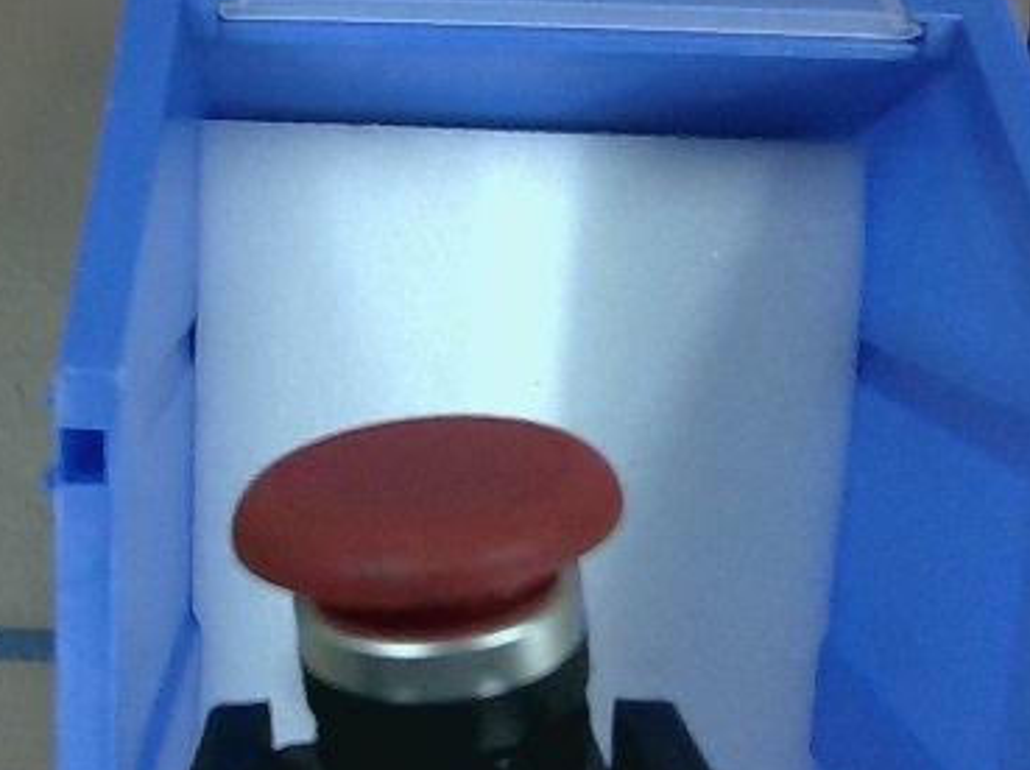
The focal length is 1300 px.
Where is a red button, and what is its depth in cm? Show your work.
Pixel: (434, 523)
Opposite edges: (235, 525), (612, 525)
Size in pixels = 612 − 235 = 377 px
Real size ≈ 4.1 cm
Distance from the camera = focal length × real size / size in pixels = 1300 × 4.1 / 377 = 14.1 cm
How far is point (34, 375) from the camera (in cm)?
37.5
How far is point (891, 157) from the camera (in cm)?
32.4
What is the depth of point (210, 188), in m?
0.335
